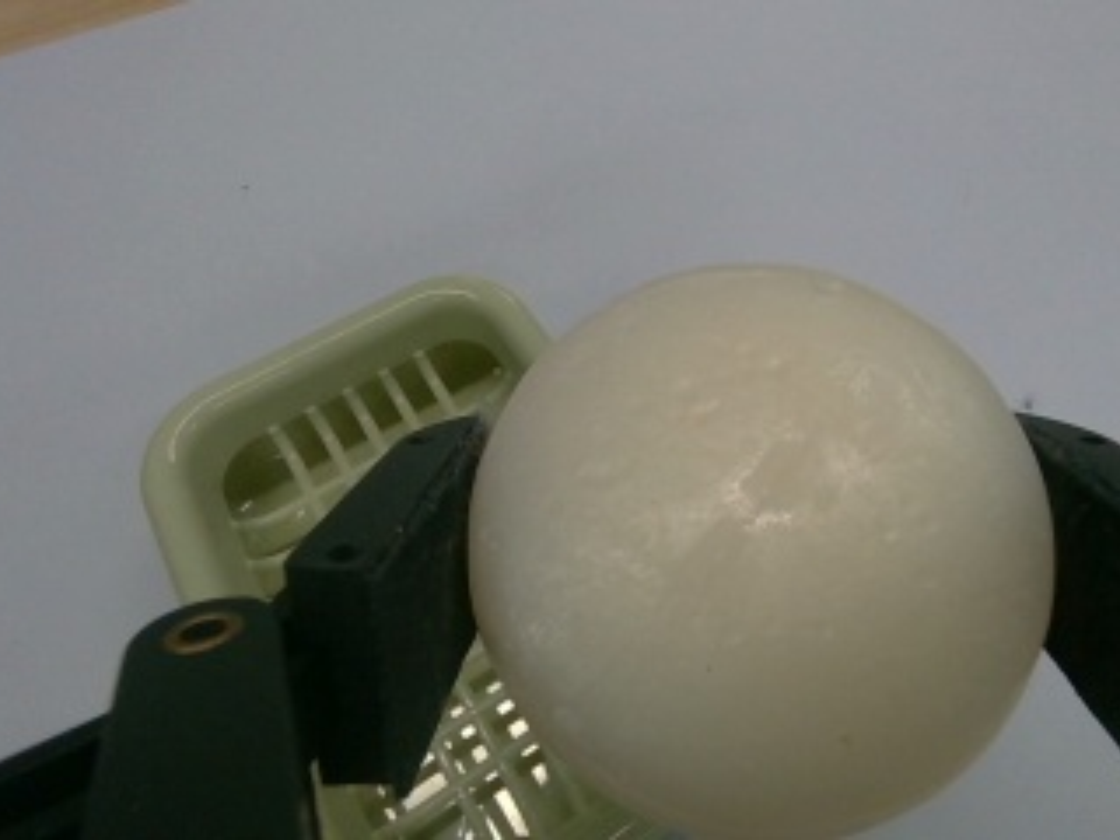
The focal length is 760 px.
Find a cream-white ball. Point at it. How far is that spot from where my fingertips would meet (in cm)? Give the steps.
Where the fingertips would meet: pixel (730, 470), depth ≈ 11.4 cm
Cream-white ball: pixel (764, 565), depth ≈ 7.0 cm
Ahead = object depth - fingertip depth = 7.0 - 11.4 = -4.4 cm
Right of the fingertips ≈ 0.0 cm
Down from the fingertips ≈ 0.6 cm
Straight-line distance = √(ahead² + right² + down²) = √((-4.4)² + 0.0² + 0.6²) = 4.4 cm
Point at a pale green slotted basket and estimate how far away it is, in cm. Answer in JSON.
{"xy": [344, 411], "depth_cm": 16.9}
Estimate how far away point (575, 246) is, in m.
0.215
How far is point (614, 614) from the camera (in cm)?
7.1
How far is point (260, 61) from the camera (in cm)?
24.3
